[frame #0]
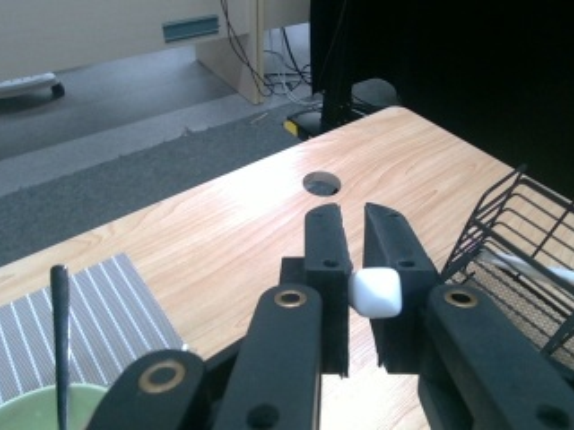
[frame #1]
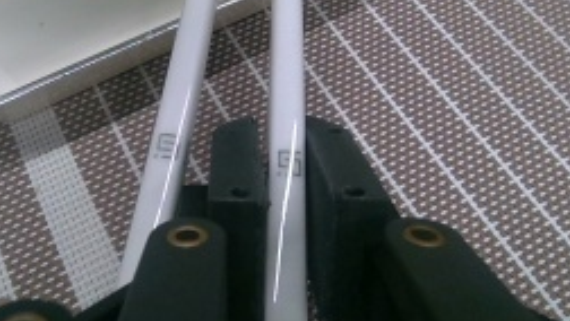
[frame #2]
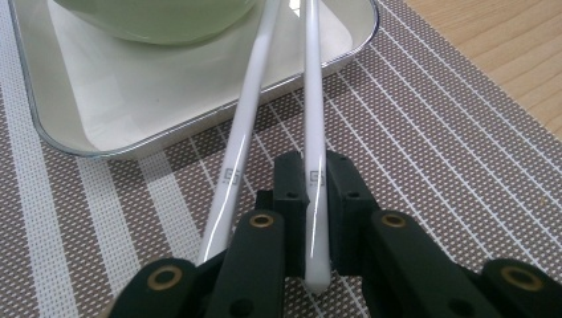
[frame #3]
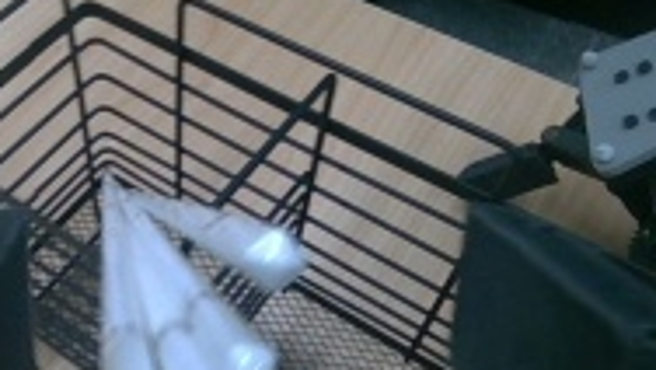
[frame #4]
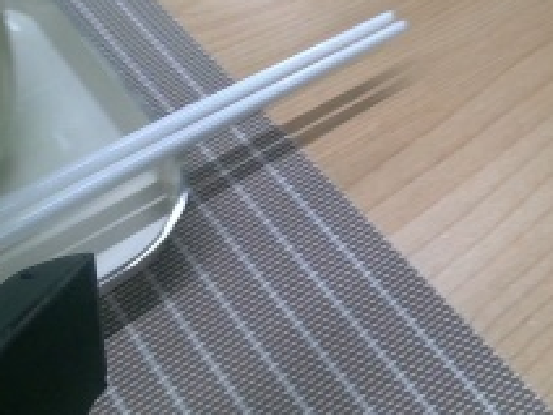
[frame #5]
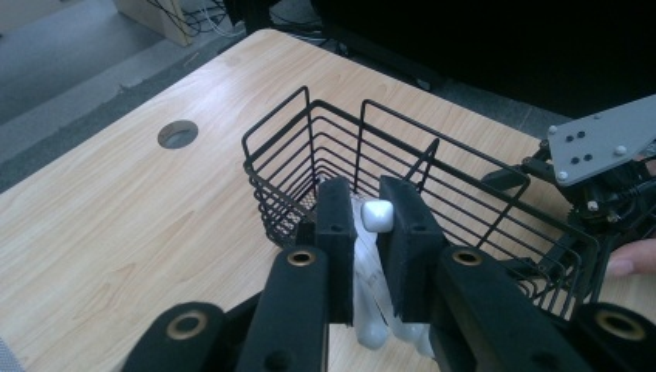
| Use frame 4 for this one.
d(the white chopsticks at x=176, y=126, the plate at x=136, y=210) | 30 mm |
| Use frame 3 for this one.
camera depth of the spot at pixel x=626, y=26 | 1280 mm |
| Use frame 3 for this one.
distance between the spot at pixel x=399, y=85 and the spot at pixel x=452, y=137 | 46 mm |
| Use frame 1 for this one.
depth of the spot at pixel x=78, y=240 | 106 mm |
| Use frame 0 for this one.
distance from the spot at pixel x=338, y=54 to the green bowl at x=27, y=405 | 1451 mm |
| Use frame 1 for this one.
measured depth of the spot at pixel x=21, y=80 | 117 mm |
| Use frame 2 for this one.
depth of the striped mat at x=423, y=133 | 127 mm |
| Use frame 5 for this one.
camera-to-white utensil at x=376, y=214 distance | 91 mm |
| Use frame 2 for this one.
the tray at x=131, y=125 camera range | 124 mm |
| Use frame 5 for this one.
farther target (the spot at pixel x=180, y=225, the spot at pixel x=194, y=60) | The spot at pixel x=194, y=60 |
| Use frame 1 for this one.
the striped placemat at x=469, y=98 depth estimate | 131 mm |
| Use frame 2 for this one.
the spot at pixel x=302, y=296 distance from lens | 98 mm |
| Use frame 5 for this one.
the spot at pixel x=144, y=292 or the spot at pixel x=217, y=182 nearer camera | The spot at pixel x=144, y=292 |
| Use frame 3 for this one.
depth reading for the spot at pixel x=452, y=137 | 426 mm |
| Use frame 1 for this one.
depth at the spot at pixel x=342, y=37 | 134 mm |
